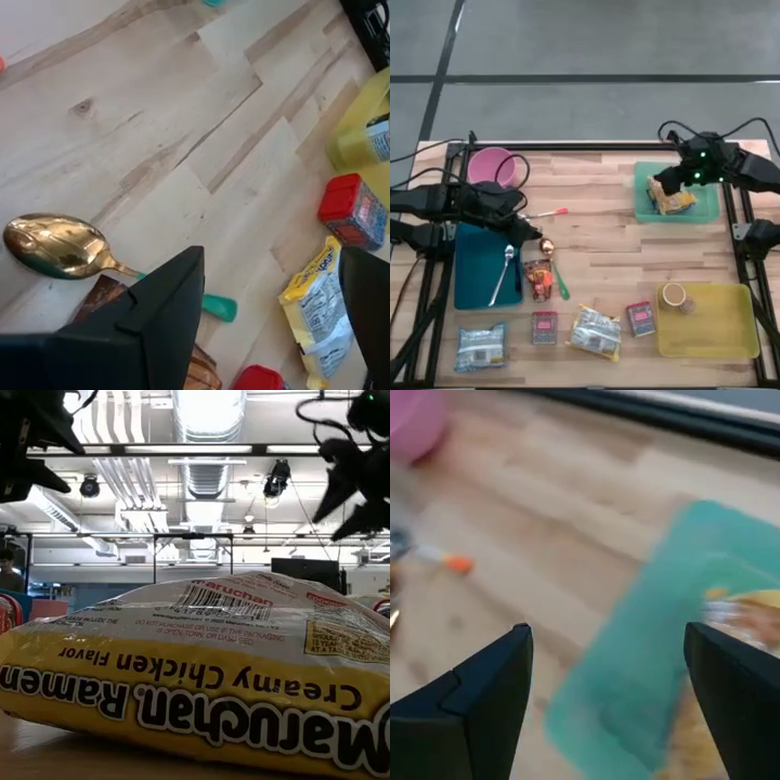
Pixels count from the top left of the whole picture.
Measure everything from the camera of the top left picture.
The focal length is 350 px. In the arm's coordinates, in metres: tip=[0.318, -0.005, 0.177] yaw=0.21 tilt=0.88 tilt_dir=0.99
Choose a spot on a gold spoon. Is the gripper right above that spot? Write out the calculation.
Gold spoon: at (56, 248)
Going straight down, the gripper lands at: (93, 270)
Error right in the image ≈ -0.024 m
Error up in the image ≈ 0.013 m
Image right, in the arm's axes = (cos(yaw), sin(yaw)) = (cos(0.21), sin(0.21)) = (0.978, 0.208)
Image up, in the arm's axes = (-sin(yaw), cos(yaw)) = (-0.208, 0.978)
Move = error right * image right + error up * image up = -0.024 * (0.978, 0.208) + 0.013 * (-0.208, 0.978) = (-0.026, 0.008) m
Goal = tip + move = (0.318, -0.005) + (-0.026, 0.008) = (0.292, 0.003) m
Distance to move = sqrt((-0.026)^2 + 0.008^2) = 0.027 m
Lined up (within 0.02 m)? 0.027 >= 0.02, so no
